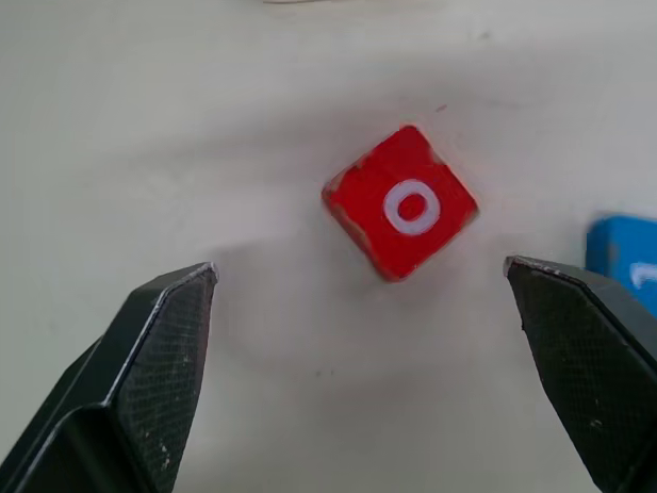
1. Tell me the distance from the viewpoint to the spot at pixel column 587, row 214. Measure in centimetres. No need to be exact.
Estimated at 12 cm.
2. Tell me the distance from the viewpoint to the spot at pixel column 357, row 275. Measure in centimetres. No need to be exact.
Estimated at 11 cm.
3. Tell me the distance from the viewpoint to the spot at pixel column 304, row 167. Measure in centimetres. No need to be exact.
Estimated at 11 cm.
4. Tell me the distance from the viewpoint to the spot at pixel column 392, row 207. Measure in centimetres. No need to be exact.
Estimated at 11 cm.
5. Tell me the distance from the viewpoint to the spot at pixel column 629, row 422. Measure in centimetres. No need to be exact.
Estimated at 6 cm.
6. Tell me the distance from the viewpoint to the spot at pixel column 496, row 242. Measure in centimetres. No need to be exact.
Estimated at 11 cm.
